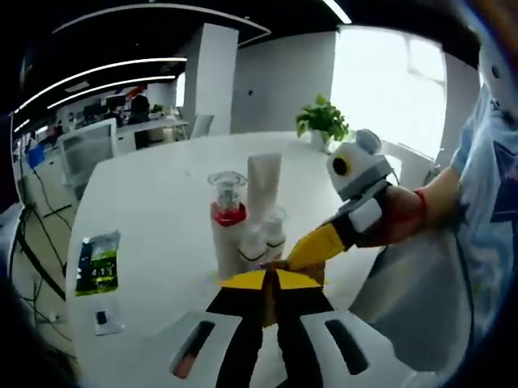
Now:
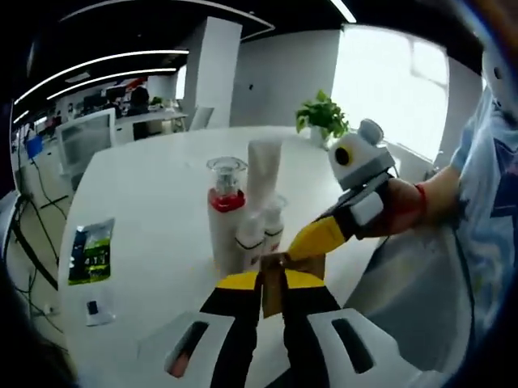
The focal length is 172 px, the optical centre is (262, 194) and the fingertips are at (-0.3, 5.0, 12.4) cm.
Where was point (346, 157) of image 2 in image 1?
[343, 167]
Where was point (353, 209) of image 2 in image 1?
[351, 216]
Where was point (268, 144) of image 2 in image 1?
[267, 158]
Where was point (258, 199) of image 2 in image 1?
[259, 211]
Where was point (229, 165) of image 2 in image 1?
[230, 180]
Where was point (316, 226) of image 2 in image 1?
[315, 234]
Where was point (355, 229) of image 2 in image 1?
[354, 237]
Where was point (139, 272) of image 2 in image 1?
[145, 284]
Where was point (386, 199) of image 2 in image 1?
[384, 205]
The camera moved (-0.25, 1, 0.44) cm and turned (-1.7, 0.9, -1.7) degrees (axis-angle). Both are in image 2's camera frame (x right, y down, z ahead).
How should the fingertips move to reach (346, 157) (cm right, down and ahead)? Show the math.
Same point in image 1: (343, 167)
Lens distortion: small
Corrected for the turn = (343, 167) rotated by (1.7, -0.9, 1.7) degrees = (341, 164)
Disparity in y = 164 - 157 = 7 px, too small to triangulate
Depth ~ 18.6 cm
Right of the camera ~ 10.1 cm
Down from the camera ~ -4.4 cm
Offset = (right, down, depth) - fingertips = (10.1, -4.4, 18.6) - (-0.3, 5.0, 12.4) = (10.4, -9.4, 6.2) cm
Between the fingers? no
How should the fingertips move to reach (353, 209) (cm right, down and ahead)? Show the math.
Same point in image 1: (351, 216)
Lens distortion: too large to triangulate
Depth ~ 13.1 cm
Right of the camera ~ 7.7 cm
Down from the camera ~ 1.3 cm
Offset = (right, down, depth) - fingertips = (7.7, 1.3, 13.1) - (-0.3, 5.0, 12.4) = (8.0, -3.7, 0.7) cm
Between the fingers? no
